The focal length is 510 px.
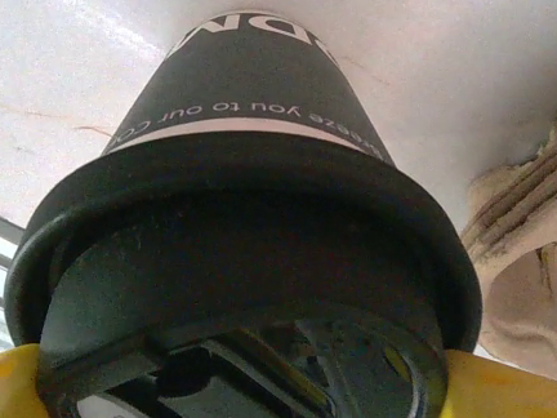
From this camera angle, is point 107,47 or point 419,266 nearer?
point 419,266

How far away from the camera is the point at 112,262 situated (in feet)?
0.251

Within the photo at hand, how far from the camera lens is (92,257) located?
80 millimetres

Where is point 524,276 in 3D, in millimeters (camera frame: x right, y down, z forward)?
(89, 25, 193)

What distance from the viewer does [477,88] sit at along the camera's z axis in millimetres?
183

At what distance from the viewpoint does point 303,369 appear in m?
0.085

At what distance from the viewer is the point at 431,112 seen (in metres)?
0.188

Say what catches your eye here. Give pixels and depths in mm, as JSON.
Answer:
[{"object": "black takeout coffee cup", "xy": [254, 101], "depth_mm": 92}, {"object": "black lid", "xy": [241, 398], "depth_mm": 86}]

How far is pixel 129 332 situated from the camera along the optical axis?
6.9 cm

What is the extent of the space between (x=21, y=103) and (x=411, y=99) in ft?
0.468

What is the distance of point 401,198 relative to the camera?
7.8 cm

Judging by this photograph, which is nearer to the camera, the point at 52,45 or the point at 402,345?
the point at 402,345

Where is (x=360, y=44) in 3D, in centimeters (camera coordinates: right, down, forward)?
(2.7, -5.5, 17.0)

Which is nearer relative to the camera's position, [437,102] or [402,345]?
[402,345]

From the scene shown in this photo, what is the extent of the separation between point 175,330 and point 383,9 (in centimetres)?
13.3

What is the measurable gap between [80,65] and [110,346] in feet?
0.427

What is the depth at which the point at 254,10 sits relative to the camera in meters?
0.160

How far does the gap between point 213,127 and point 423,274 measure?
0.043 m
